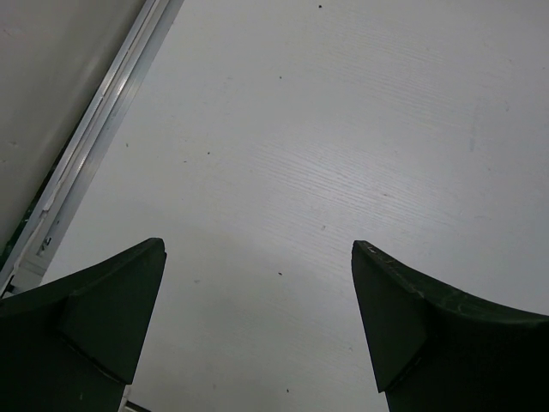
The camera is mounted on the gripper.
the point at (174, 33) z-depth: 397 mm
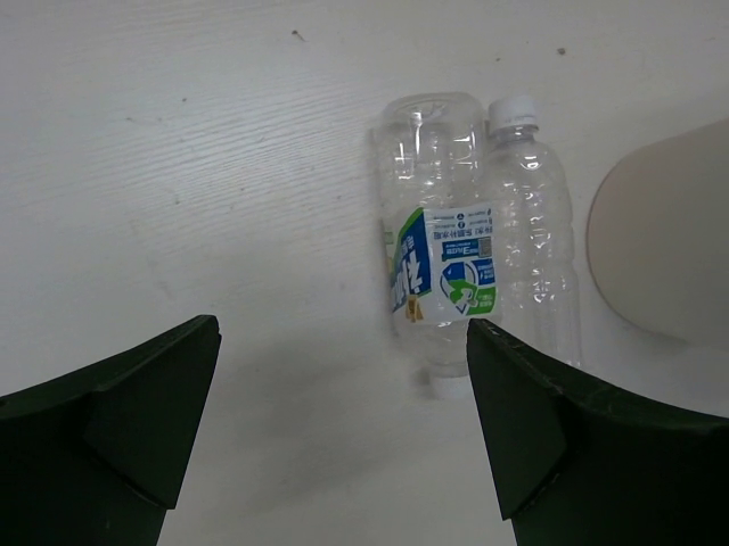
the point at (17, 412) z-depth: 70 mm
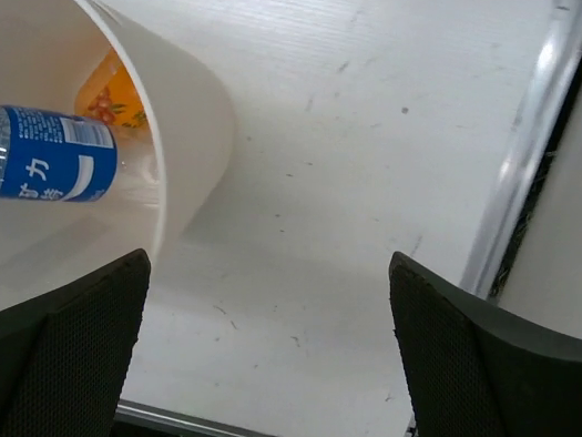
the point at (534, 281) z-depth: 433 mm
